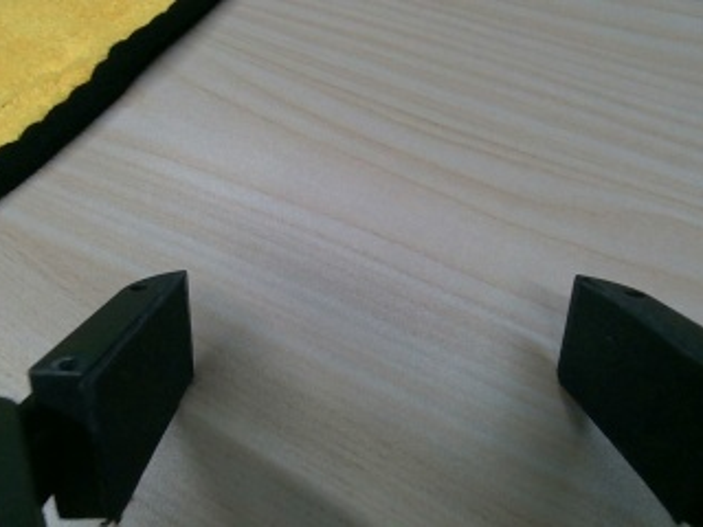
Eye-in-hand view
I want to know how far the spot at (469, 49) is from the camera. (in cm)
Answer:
15.6 centimeters
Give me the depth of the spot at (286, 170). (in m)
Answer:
0.129 meters
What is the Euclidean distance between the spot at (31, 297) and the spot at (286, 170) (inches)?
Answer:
2.7 inches
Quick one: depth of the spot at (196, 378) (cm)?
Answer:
10.1 centimeters
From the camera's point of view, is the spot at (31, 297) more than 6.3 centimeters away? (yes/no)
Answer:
Yes
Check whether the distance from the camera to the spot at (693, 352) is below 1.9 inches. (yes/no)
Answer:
No
